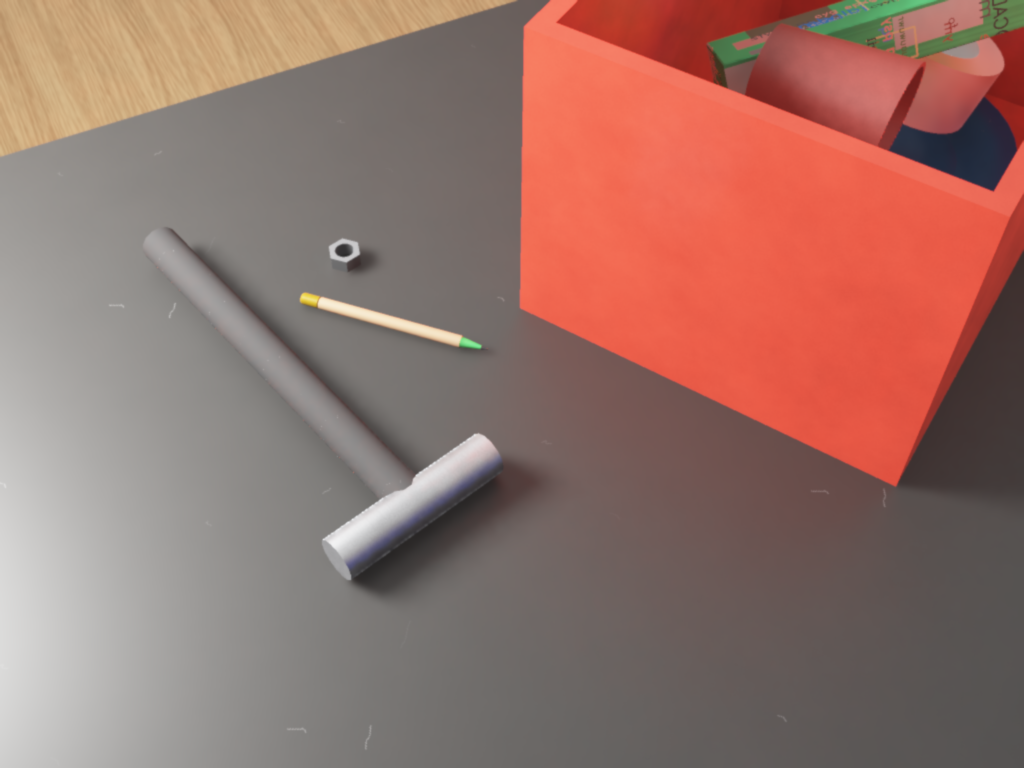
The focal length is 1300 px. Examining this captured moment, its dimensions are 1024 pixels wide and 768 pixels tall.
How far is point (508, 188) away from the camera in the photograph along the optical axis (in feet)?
3.018

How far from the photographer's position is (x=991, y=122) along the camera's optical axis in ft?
3.071

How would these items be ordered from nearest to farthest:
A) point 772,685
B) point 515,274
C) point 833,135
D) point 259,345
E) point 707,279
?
point 833,135, point 772,685, point 707,279, point 259,345, point 515,274

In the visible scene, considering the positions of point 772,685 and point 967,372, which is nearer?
point 772,685

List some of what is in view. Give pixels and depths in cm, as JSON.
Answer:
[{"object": "hammer", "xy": [331, 420], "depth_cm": 76.3}, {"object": "pen", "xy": [388, 321], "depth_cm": 83.3}]

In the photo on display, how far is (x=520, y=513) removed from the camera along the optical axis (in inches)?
29.64

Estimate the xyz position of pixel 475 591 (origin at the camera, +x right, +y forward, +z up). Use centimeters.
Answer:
(-2.0, 72.1, -11.5)

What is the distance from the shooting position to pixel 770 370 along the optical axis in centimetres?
75.6

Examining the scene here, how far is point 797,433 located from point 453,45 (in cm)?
43.6

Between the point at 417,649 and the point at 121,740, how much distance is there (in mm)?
158

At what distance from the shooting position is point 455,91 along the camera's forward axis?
985 millimetres

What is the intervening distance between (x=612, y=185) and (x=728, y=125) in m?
0.094

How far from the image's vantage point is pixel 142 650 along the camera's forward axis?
69.8cm

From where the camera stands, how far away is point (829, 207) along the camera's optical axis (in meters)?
0.648

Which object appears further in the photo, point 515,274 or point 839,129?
point 515,274

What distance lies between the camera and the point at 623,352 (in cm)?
82.2

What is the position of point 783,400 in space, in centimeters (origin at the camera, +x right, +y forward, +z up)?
(16.0, 76.8, -1.0)

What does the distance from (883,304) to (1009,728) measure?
0.228m
